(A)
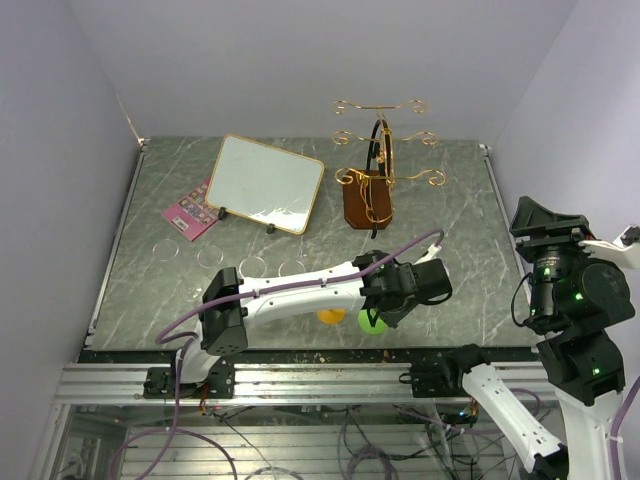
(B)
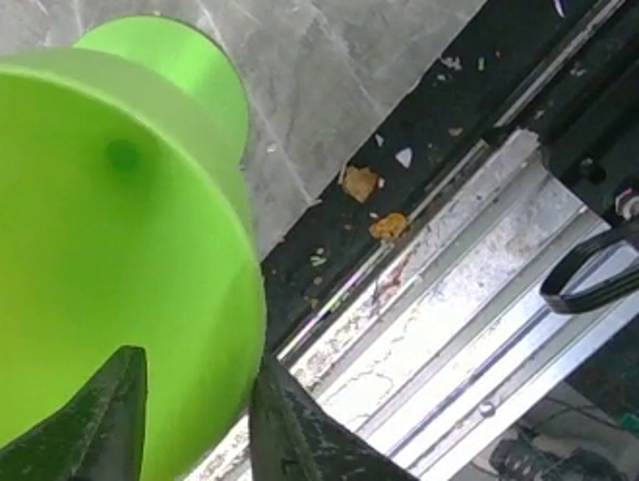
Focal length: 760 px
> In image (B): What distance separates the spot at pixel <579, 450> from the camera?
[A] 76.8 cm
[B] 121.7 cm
[B] 121.7 cm
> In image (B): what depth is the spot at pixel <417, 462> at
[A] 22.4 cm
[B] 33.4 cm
[B] 33.4 cm
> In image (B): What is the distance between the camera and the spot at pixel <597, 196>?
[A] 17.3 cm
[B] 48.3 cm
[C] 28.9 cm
[C] 28.9 cm
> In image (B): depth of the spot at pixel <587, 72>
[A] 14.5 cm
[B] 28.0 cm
[B] 28.0 cm
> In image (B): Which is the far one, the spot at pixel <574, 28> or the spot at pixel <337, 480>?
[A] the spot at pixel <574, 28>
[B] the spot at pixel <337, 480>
[A] the spot at pixel <574, 28>
